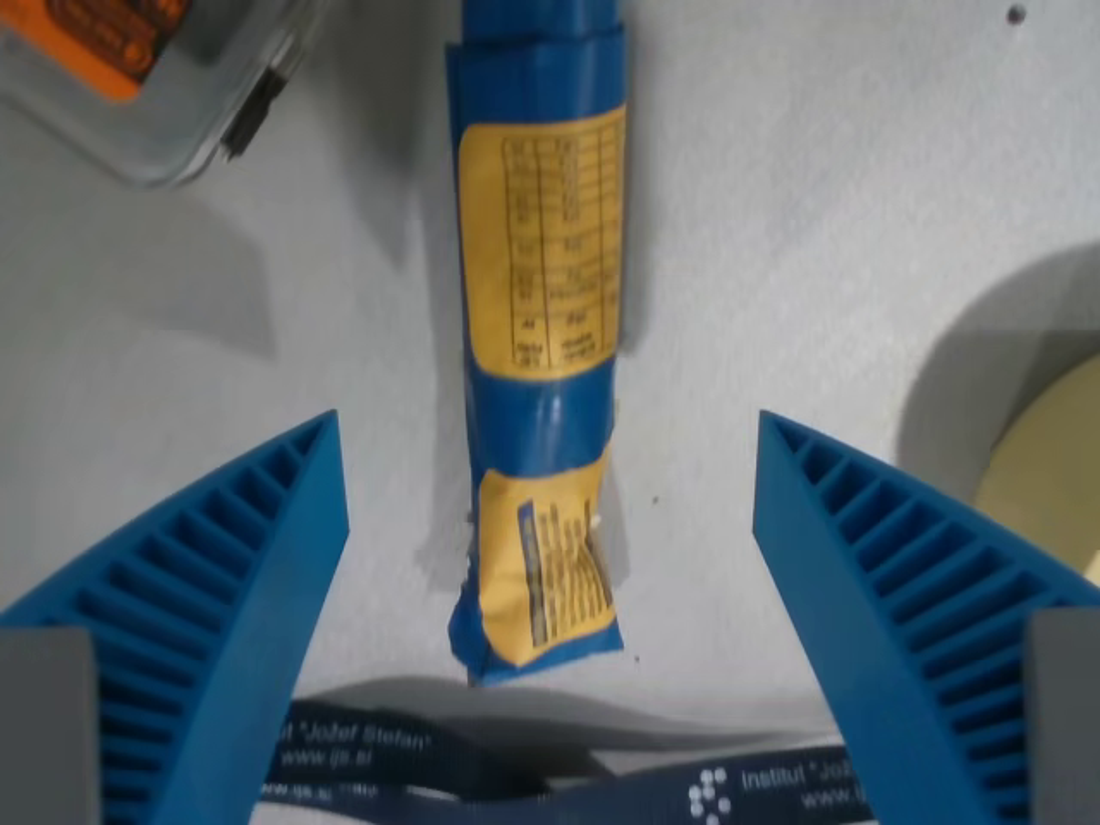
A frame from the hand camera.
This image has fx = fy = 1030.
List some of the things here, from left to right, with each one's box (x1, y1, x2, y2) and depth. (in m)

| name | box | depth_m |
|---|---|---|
| clear plastic box | [0, 0, 327, 186] | 0.191 |
| dark blue lanyard | [261, 703, 873, 825] | 0.266 |
| blue yellow wrapper tube | [447, 0, 627, 682] | 0.180 |
| yellow round object | [976, 358, 1100, 584] | 0.229 |

